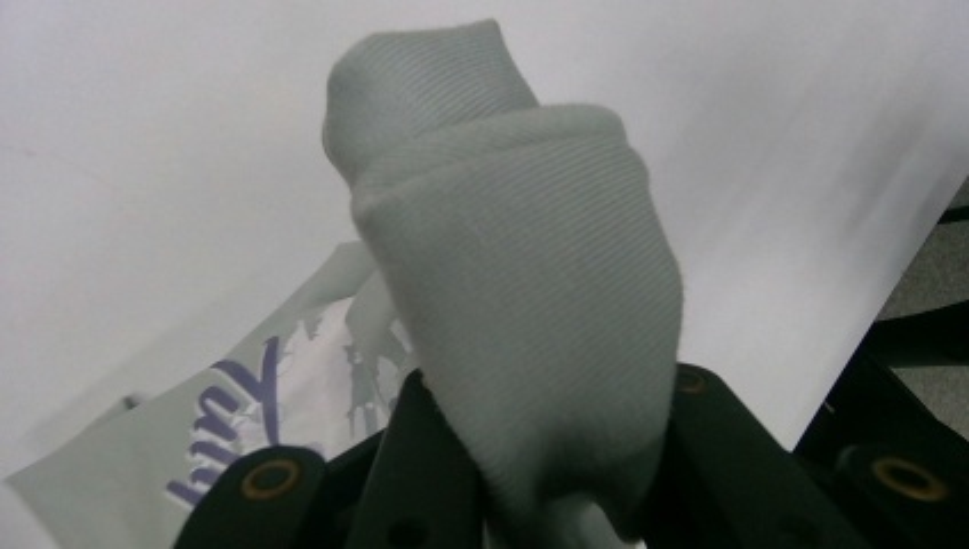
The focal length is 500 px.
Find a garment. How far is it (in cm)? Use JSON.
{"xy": [506, 220], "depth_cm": 6.2}
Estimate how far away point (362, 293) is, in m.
0.250
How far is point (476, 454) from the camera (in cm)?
6.6
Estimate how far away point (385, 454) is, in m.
0.065
